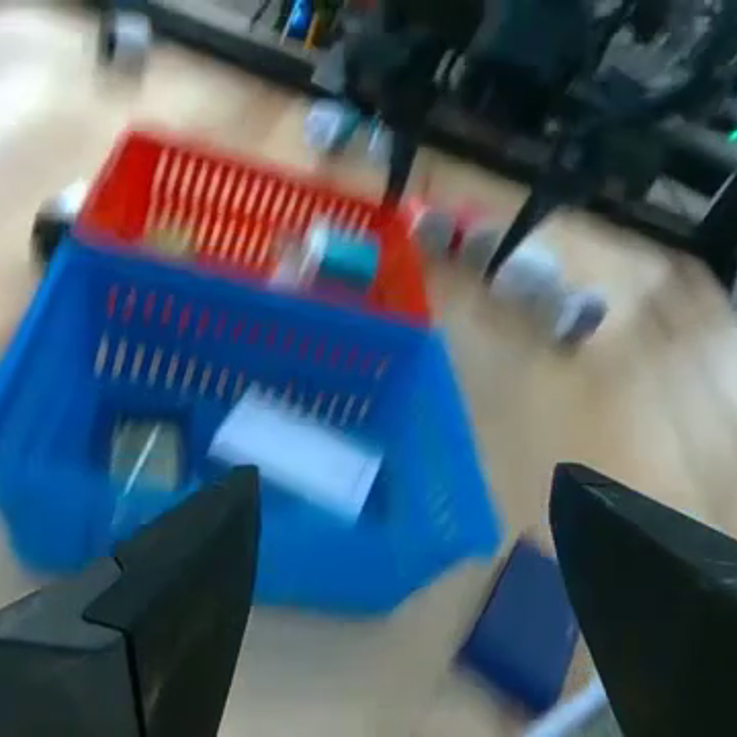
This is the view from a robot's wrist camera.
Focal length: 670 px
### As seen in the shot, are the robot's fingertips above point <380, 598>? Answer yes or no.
yes

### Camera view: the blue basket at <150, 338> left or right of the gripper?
left

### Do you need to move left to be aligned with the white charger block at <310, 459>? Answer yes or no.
yes

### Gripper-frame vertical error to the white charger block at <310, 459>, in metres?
down: 0.061m

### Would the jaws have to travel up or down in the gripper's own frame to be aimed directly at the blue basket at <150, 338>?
down

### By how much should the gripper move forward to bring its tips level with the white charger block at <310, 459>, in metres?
0.131m

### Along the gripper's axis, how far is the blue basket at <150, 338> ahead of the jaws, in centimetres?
15.6cm

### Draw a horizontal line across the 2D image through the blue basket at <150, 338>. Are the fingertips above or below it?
below

